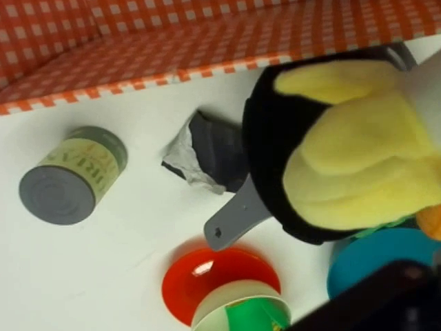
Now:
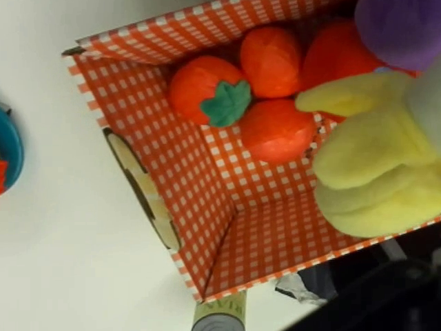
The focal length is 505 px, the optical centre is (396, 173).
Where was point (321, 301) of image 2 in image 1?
[219, 187]
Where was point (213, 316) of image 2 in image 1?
[51, 169]
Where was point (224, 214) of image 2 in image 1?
[71, 27]
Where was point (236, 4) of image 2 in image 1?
out of view
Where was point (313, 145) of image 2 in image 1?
out of view
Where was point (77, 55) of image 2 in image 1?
out of view
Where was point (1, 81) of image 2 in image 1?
out of view
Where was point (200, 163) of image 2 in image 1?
out of view
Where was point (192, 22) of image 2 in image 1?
out of view
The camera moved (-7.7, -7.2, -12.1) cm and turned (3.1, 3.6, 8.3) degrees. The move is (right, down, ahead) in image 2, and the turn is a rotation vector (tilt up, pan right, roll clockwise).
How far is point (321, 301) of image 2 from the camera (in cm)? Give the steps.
In image 1: (219, 187)
Lens distortion: small
With the camera's turn undone = (219, 187) rotated by (-3.1, -3.6, -8.3) degrees = (188, 244)
Disparity in x = 188 - 321 = -133 px
Pixels from centre = 188 - 396 = -208 px
Depth = (focal length * move right - pixels from centre * move ahead) / disparity = (505 * (-7.7) - (-208) * (-12.1)) / (-133) = (-3888.5 - 2516.8) / (-133) = -6405.3 / (-133) = 48.2 cm
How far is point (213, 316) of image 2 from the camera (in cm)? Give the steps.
In image 1: (51, 169)
Lens distortion: small
With the camera's turn undone = (51, 169) rotated by (-3.1, -3.6, -8.3) degrees = (6, 251)
Disparity in x = 6 - 213 = -207 px
Pixels from centre = 6 - 396 = -390 px
Depth = (focal length * move right - pixels from centre * move ahead) / disparity = (505 * (-7.7) - (-390) * (-12.1)) / (-207) = (-3888.5 - 4719) / (-207) = -8607.5 / (-207) = 41.6 cm
